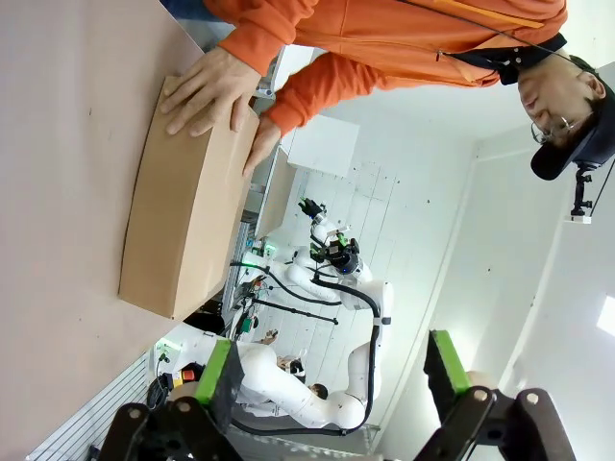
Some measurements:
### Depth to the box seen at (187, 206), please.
461 millimeters.

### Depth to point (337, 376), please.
3482 millimeters.

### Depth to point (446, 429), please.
78 millimeters.

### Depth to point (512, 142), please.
2380 millimeters.

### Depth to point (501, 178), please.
2512 millimeters.

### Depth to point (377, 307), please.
1106 millimeters.

